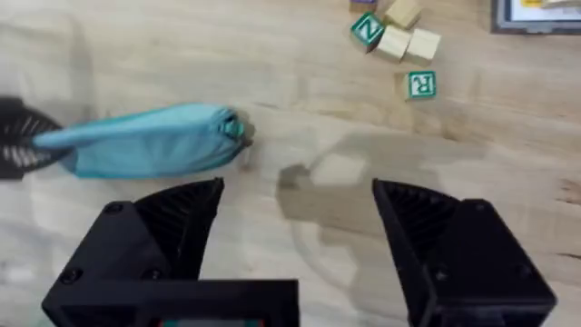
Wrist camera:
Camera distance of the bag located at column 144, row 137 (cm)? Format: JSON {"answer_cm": 40.2}
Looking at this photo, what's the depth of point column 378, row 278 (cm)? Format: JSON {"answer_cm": 40.3}
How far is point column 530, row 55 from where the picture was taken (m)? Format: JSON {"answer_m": 0.388}
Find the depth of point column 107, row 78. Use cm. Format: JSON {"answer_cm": 45.2}
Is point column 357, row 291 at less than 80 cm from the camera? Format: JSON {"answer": true}
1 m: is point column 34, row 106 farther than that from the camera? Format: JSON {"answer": false}
